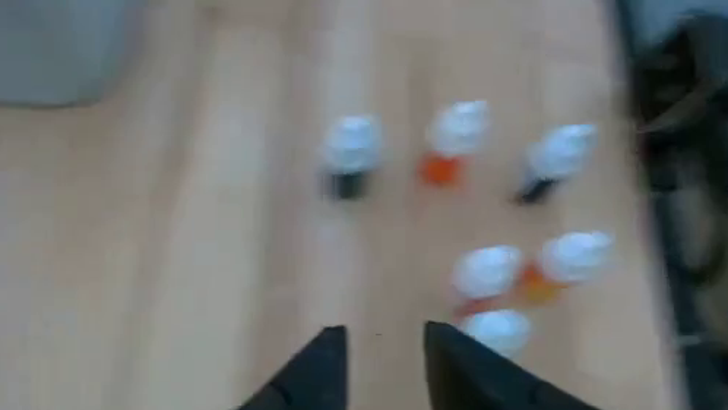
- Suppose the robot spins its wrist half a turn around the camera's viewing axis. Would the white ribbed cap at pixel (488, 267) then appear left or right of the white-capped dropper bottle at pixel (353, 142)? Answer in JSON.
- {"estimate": "left"}
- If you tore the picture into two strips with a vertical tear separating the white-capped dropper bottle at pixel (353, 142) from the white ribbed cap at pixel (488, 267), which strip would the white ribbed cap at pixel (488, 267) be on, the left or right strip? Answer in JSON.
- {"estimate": "right"}
